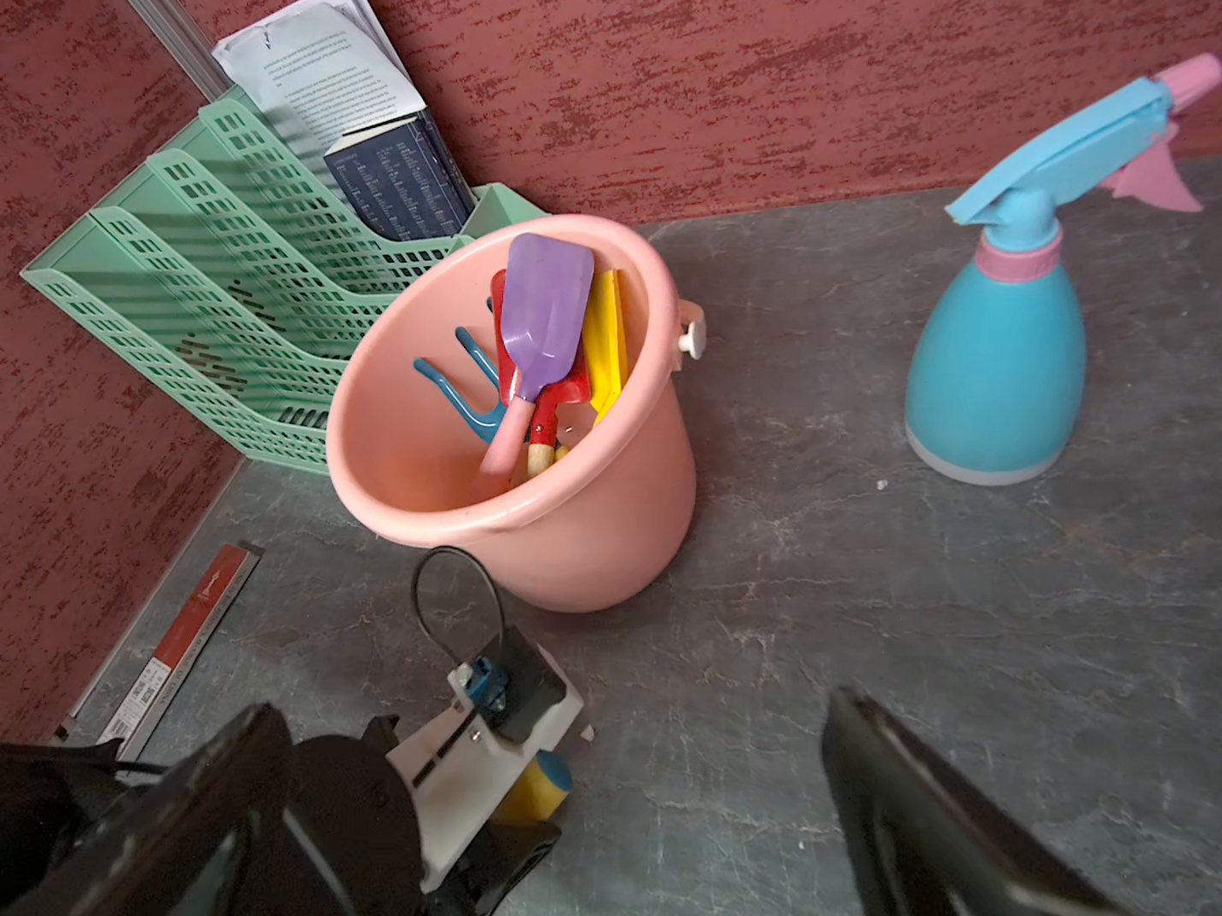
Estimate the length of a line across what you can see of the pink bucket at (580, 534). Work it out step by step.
True span ≈ 19.4 cm
Edges: (471, 552), (616, 223)
Span in the image = √((616 - 471)² + (552 - 223)²) = 360 px
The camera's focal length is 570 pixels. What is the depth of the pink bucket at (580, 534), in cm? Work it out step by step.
Distance = focal length · true span / span in the image = 570 · 19.4 / 360 = 30.7 cm
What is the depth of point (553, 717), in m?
0.242
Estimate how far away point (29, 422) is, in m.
0.591
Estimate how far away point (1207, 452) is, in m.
0.314
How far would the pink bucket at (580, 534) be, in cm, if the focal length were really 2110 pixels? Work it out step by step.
Distance = focal length · true span / span in the image = 2110 · 19.4 / 360 = 113.7 cm
